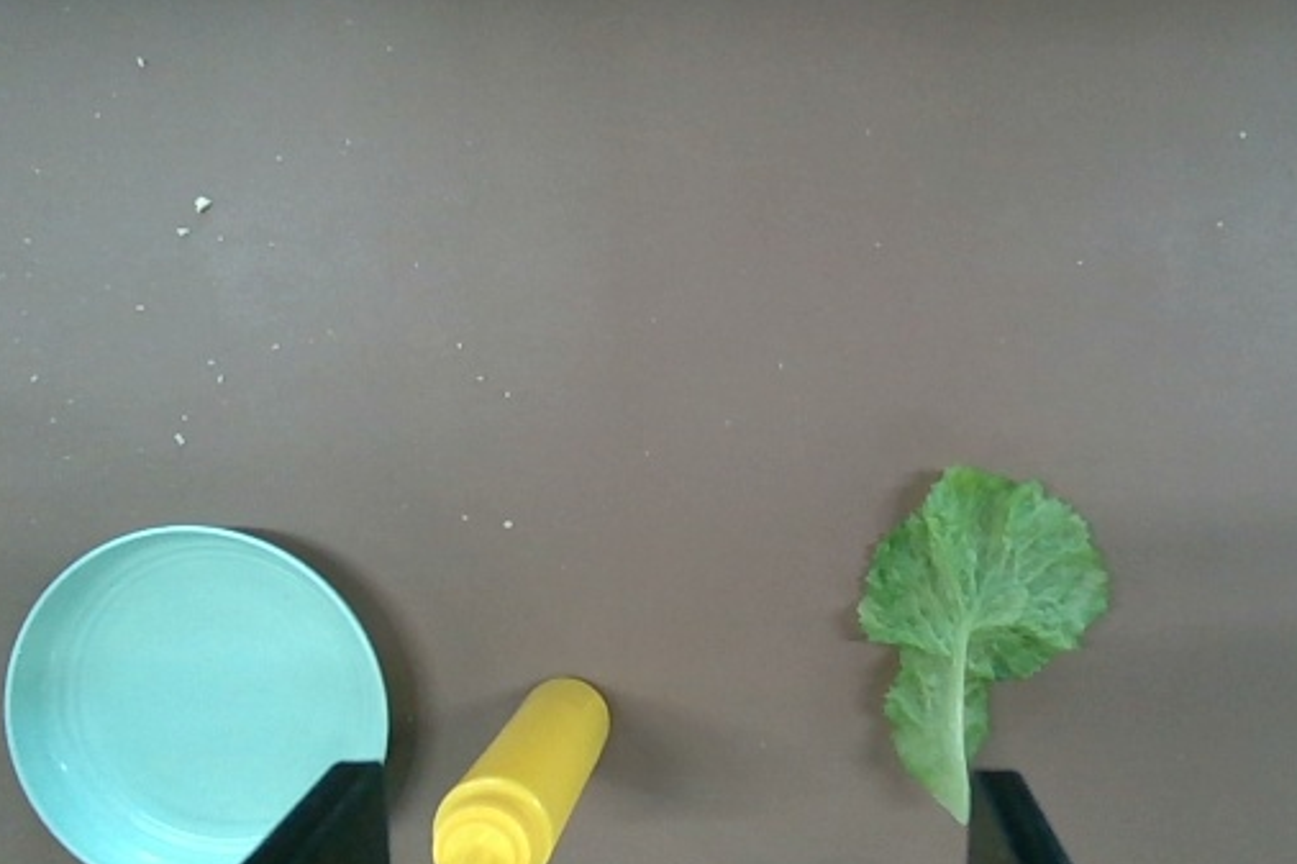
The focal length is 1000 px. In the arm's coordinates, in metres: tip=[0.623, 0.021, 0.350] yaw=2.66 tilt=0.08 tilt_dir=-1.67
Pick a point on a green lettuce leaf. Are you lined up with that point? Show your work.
Green lettuce leaf: at (977, 603)
Where the gripper would land: (747, 518)
Gap right in the picture ≈ 0.115 m
Gap up in the picture ≈ -0.041 m
Picture right, in the arm's axes = (cos(yaw), sin(yaw)) = (cos(2.66), sin(2.66)) = (-0.886, 0.463)
Picture up, in the arm's axes = (-sin(yaw), cos(yaw)) = (-0.463, -0.886)
Move = gap right × picture right + gap up × picture up = 0.115 × (-0.886, 0.463) + (-0.041) × (-0.463, -0.886) = (-0.083, 0.090) m
New position = tip + move = (0.623, 0.021) + (-0.083, 0.090) = (0.540, 0.111) m
Length of the move = √((-0.083)² + 0.090²) = 0.122 m
Lined up (within 0.02 m)? 0.122 ≥ 0.02, so no
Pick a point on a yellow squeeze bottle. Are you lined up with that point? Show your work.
Yellow squeeze bottle: at (524, 785)
Where the gripper would land: (747, 518)
Gap right in the picture ≈ -0.087 m
Gap up in the picture ≈ -0.091 m
Picture right, in the arm's axes = (cos(yaw), sin(yaw)) = (cos(2.66), sin(2.66)) = (-0.886, 0.463)
Picture up, in the arm's axes = (-sin(yaw), cos(yaw)) = (-0.463, -0.886)
Move = gap right × picture right + gap up × picture up = -0.087 × (-0.886, 0.463) + (-0.091) × (-0.463, -0.886) = (0.119, 0.040) m
New position = tip + move = (0.623, 0.021) + (0.119, 0.040) = (0.742, 0.061) m
Length of the move = √(0.119² + 0.040²) = 0.126 m
Lined up (within 0.02 m)? 0.126 ≥ 0.02, so no
